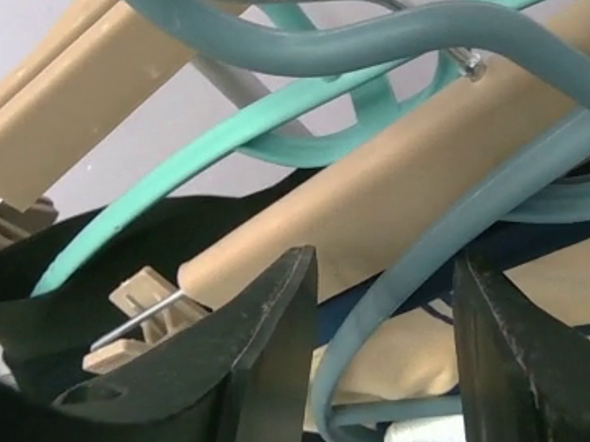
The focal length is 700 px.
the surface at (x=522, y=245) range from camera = 15.6 cm.
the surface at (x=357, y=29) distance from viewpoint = 10.7 cm.
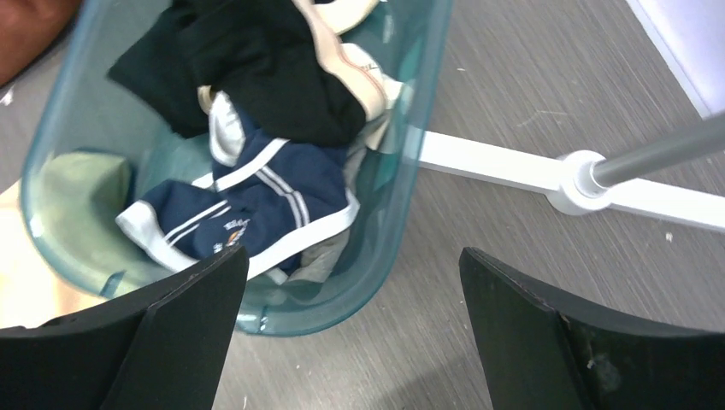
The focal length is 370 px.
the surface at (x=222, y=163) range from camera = 30.1 cm.
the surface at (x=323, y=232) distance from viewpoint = 28.7 cm.
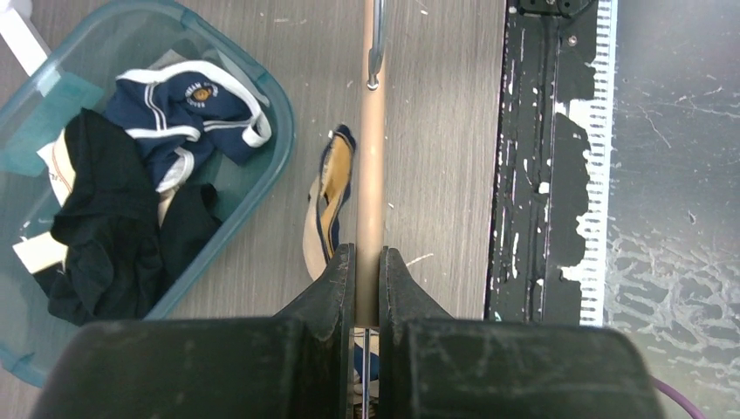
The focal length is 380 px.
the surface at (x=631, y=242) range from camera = 42.1 cm.
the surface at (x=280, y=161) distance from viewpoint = 35.1 cm.
